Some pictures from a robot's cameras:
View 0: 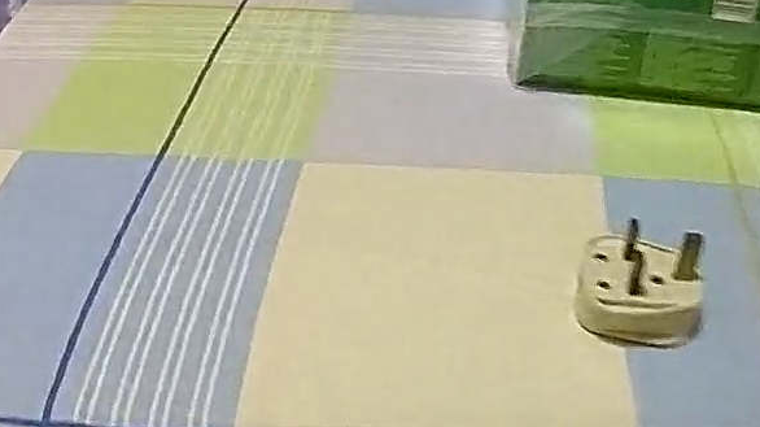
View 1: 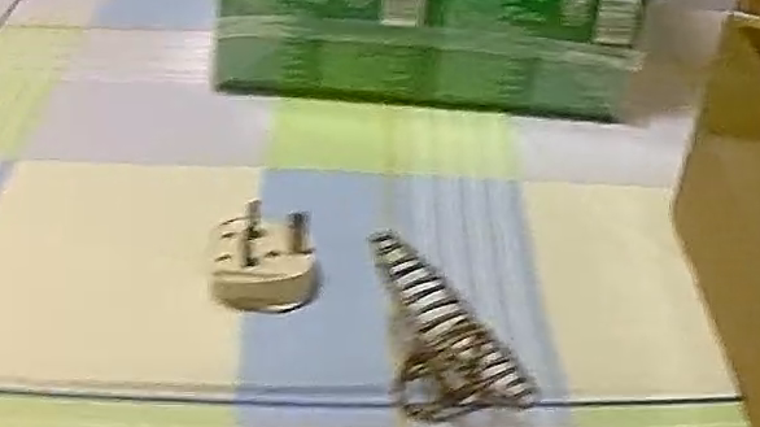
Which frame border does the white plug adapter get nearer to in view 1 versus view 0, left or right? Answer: left
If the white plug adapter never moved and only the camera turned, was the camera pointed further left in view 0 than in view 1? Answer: yes
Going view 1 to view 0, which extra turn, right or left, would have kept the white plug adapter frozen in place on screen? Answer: right
